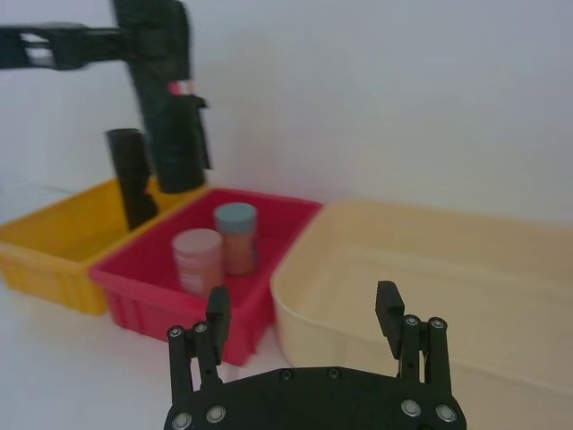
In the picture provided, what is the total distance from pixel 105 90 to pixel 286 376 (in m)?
0.60

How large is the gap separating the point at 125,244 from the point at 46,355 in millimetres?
130

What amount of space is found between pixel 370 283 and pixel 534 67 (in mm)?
292

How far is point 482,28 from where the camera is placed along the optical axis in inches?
14.33

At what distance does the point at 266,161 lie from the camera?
0.53 meters

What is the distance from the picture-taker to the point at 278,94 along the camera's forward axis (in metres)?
0.48

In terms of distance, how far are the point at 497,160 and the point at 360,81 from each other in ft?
0.62

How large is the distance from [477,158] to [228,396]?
42.2 cm

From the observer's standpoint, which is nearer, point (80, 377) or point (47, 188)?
point (80, 377)

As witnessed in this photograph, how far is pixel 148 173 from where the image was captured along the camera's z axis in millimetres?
496

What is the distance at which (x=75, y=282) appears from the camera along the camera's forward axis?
0.35 m

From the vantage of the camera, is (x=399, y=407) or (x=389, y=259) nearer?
(x=399, y=407)

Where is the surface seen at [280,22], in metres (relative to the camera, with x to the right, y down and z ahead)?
(-0.010, -0.240, 0.437)

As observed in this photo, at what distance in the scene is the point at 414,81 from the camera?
413 mm

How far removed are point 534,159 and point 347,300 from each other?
269 millimetres

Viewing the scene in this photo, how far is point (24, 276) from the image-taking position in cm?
37.7

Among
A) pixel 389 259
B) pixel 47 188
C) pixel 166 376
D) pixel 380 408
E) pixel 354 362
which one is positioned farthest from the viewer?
pixel 47 188

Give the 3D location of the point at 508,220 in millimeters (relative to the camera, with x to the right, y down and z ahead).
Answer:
(266, 7, 423)

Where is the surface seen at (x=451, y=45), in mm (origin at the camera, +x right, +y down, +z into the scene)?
(178, -186, 381)

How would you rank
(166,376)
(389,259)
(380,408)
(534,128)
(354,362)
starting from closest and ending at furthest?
(380,408) < (354,362) < (166,376) < (534,128) < (389,259)

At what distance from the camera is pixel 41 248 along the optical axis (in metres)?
0.49

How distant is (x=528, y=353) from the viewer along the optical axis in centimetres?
33.5

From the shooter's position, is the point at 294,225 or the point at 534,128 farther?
the point at 294,225
